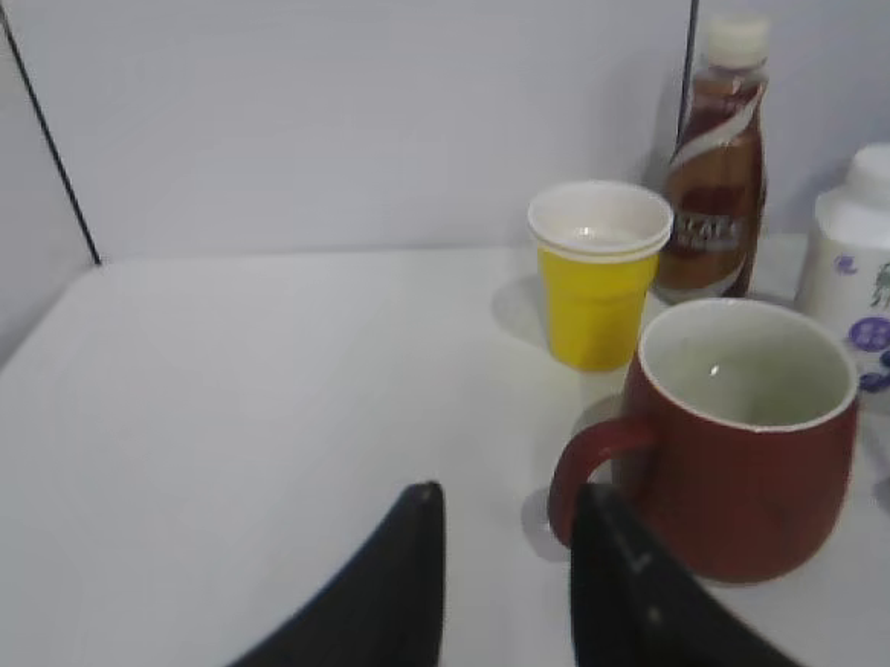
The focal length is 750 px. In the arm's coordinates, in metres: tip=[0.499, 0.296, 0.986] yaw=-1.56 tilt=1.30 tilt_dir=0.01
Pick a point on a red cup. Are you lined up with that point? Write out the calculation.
Red cup: at (748, 440)
Going straight down, the gripper lands: below the image
Error right in the image ≈ 0.083 m
Error up in the image ≈ 0.108 m
Image right, in the arm's axes = (cos(yaw), sin(yaw)) = (cos(-1.56), sin(-1.56)) = (0.011, -1.000)
Image up, in the arm's axes = (-sin(yaw), cos(yaw)) = (1.000, 0.011)
Move = error right × image right + error up × image up = 0.083 × (0.011, -1.000) + 0.108 × (1.000, 0.011) = (0.109, -0.082) m
New position = tip + move = (0.499, 0.296) + (0.109, -0.082) = (0.608, 0.214) m
Length of the move = √(0.109² + (-0.082)²) = 0.136 m
Lined up (within 0.02 m)? 0.136 ≥ 0.02, so no
